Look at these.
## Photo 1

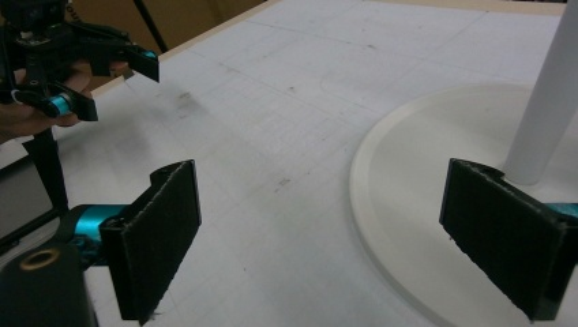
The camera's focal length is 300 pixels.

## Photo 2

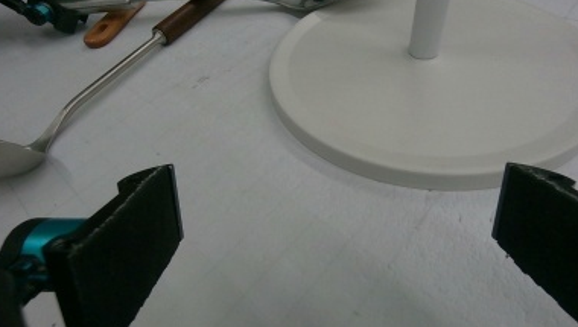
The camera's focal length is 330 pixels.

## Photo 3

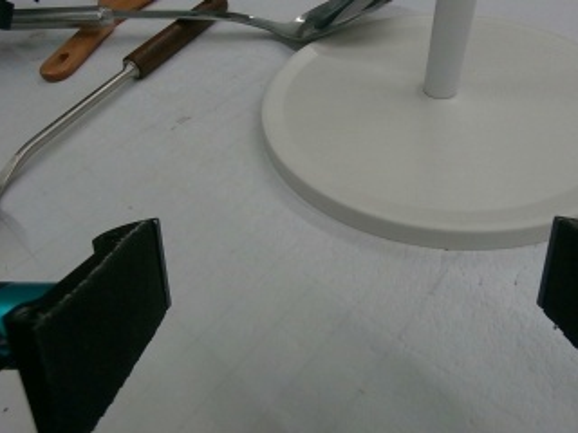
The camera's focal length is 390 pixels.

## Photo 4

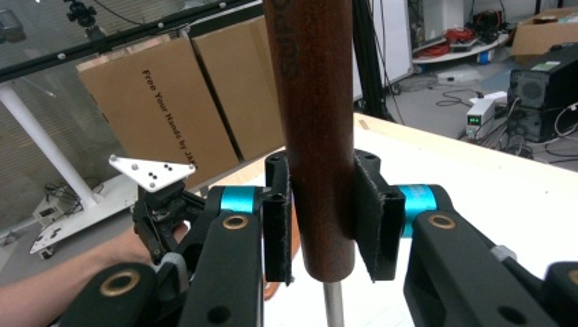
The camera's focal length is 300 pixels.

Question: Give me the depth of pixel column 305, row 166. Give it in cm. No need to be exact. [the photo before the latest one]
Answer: 19 centimeters.

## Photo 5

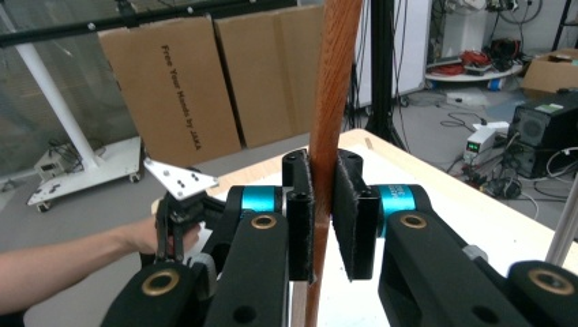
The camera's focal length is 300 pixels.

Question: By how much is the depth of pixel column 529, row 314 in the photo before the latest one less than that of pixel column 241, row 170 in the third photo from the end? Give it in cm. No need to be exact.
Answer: 17 centimeters.

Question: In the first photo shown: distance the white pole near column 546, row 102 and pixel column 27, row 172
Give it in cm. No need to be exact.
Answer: 231 centimeters.

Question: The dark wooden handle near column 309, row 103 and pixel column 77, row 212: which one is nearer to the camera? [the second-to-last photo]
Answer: The dark wooden handle near column 309, row 103.

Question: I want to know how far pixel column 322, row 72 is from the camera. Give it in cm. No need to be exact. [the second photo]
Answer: 22 centimeters.

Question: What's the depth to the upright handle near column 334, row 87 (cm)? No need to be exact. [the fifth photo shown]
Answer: 8 centimeters.

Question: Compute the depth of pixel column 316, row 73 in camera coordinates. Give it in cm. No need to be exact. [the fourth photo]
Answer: 7 centimeters.

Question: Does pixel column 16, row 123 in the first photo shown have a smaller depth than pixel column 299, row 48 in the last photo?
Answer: Yes.

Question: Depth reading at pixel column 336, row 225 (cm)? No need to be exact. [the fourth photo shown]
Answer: 9 centimeters.

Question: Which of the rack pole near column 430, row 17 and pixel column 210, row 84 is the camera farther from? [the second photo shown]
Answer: Pixel column 210, row 84.

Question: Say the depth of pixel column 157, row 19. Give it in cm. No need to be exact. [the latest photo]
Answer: 111 centimeters.

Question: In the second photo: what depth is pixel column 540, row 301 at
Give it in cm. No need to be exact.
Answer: 12 centimeters.

